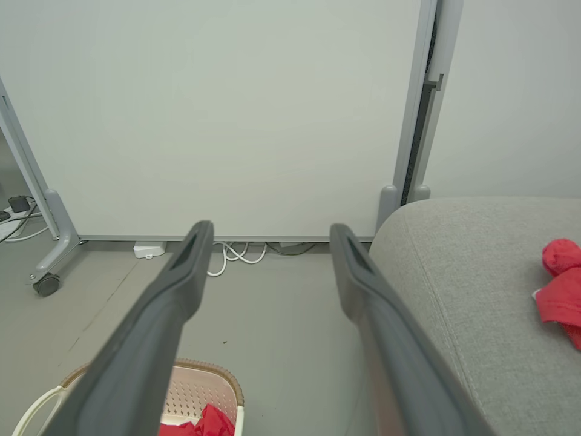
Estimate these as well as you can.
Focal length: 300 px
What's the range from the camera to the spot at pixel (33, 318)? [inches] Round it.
28
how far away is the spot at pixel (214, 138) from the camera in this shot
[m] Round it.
0.71
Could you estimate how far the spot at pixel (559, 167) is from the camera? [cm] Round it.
72
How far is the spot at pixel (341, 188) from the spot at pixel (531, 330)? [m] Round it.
0.55
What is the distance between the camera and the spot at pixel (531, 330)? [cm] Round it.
26
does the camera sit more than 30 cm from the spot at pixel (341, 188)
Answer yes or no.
yes
